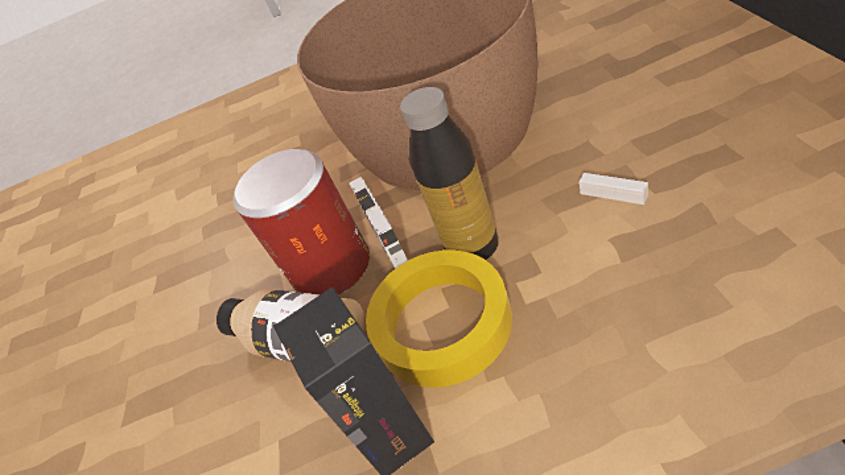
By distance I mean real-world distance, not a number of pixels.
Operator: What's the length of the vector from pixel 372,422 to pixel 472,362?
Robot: 8.9 cm
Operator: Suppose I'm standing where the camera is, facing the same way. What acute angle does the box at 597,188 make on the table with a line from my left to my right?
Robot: 31 deg
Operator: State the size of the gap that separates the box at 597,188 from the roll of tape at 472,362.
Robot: 10.9 cm
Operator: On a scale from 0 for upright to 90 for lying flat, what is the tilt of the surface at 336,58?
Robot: 4 deg
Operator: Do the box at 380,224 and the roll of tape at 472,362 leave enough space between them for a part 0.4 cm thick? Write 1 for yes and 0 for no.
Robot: 1
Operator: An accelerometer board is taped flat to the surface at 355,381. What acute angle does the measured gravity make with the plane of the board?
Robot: 0 deg
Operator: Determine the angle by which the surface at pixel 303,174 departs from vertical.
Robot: 90 deg
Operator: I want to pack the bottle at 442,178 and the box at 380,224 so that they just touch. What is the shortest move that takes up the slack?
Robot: 3.1 cm
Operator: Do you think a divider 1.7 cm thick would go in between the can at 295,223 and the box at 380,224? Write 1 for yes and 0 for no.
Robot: 0
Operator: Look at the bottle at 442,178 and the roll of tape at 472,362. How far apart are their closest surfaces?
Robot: 0.4 cm
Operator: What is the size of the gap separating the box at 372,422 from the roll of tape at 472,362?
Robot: 0.7 cm
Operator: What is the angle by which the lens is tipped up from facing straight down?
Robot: 46 deg
